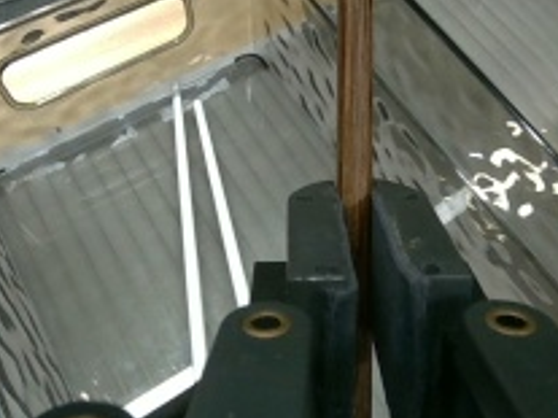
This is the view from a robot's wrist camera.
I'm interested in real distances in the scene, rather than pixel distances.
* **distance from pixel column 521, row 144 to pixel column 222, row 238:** 13 centimeters.
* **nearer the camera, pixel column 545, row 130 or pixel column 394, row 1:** Pixel column 394, row 1.
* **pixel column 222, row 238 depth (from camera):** 26 centimeters.
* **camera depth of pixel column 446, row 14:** 32 centimeters.
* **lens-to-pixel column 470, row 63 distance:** 21 centimeters.
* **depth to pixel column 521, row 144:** 20 centimeters.
